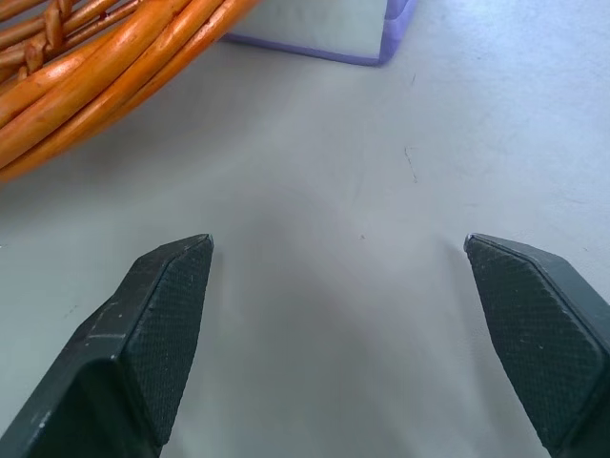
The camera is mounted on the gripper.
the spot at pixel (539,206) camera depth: 5 in
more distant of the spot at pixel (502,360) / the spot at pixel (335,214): the spot at pixel (335,214)
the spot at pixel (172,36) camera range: 4 in
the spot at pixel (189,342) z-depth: 3 in
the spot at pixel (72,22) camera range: 5 in
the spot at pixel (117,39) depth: 3 in
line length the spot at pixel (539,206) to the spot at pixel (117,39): 5 in
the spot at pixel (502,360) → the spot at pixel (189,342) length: 3 in
